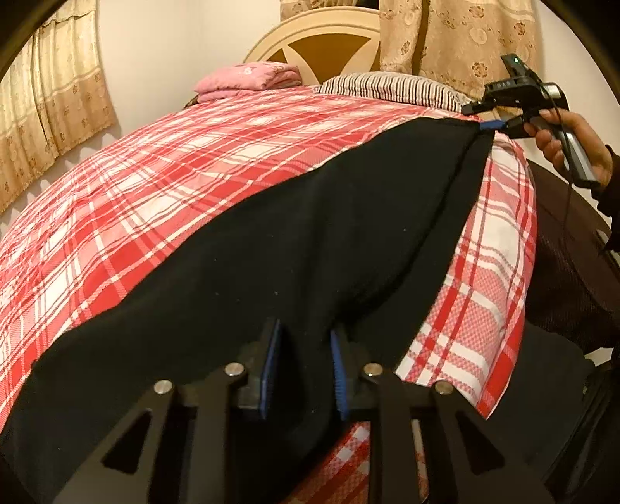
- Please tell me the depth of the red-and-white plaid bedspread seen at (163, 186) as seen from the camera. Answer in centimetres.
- 27.8 centimetres.
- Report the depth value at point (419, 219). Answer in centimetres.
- 17.8 centimetres.
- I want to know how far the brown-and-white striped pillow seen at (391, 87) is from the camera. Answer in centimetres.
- 68.3 centimetres.
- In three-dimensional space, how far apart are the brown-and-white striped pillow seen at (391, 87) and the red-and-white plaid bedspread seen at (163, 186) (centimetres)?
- 89.0 centimetres.
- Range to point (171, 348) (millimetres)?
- 115 millimetres.
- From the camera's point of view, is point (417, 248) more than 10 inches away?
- No.
